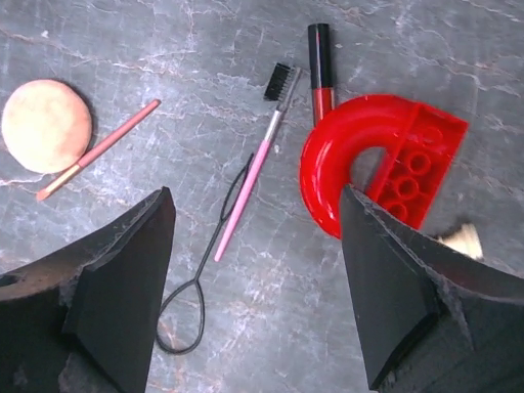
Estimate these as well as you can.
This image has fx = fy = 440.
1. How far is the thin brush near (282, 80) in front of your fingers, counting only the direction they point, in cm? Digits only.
12.5
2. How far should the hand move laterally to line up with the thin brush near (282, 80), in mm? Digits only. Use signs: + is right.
+15
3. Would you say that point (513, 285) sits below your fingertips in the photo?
yes
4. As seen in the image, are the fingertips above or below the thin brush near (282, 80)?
below
